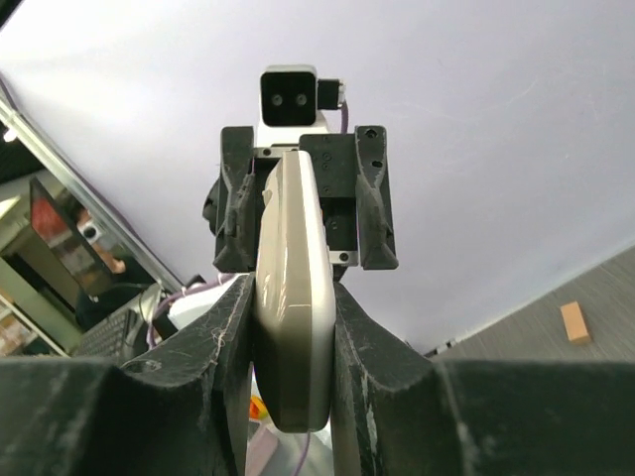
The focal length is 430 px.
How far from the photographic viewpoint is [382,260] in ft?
0.808

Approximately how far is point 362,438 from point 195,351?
0.036m

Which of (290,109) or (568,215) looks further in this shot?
(568,215)

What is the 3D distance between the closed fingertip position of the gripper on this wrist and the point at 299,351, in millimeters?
46

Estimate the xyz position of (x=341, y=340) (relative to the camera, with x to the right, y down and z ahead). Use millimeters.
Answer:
(5, 22, 93)

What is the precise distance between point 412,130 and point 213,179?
36.3cm

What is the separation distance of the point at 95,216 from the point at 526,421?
0.895 metres

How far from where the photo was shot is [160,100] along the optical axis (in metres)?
0.738

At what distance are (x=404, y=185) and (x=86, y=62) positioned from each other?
1.945 feet

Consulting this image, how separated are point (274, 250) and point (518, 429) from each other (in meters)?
0.101

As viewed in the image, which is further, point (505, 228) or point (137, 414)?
point (505, 228)

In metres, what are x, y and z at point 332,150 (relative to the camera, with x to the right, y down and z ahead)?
(0.010, -0.062, 0.303)

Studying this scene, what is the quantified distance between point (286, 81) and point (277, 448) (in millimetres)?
794

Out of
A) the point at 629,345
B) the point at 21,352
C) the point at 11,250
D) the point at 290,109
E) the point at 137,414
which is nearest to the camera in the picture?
the point at 137,414

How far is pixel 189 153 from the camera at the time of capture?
772mm

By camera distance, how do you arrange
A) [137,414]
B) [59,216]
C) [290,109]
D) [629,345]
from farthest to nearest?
[59,216] > [629,345] > [290,109] > [137,414]

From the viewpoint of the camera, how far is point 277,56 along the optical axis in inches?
27.48

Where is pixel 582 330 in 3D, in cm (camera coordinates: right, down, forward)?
(37.8, 13.2, 62.3)

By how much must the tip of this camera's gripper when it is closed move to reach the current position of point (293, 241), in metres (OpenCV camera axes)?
(0.002, -0.016, -0.024)

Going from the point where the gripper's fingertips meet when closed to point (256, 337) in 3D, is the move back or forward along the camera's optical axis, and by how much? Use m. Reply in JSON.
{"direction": "back", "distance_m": 0.035}

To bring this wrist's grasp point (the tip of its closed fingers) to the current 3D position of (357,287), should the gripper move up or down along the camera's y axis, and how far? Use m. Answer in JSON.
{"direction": "down", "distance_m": 0.080}

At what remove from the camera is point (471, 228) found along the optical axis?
789mm

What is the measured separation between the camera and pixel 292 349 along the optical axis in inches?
4.13

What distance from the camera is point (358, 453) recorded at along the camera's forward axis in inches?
2.63

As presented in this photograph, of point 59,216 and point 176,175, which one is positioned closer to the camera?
point 59,216

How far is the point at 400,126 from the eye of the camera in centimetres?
72.9

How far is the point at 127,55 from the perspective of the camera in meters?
0.712
